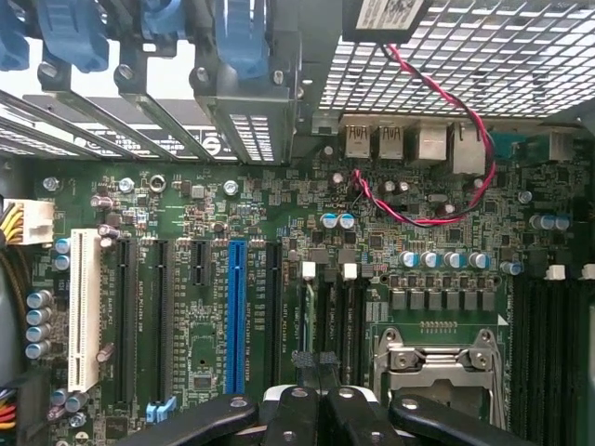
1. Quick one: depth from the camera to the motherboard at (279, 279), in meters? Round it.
About 0.20 meters.
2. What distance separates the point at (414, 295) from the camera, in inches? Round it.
About 8 inches.
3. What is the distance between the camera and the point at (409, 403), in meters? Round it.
About 0.09 meters.
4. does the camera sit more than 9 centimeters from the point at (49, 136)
Yes.
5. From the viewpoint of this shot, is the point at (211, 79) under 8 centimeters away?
No.
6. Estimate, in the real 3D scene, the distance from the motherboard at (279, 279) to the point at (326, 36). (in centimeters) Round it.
About 13 centimeters.
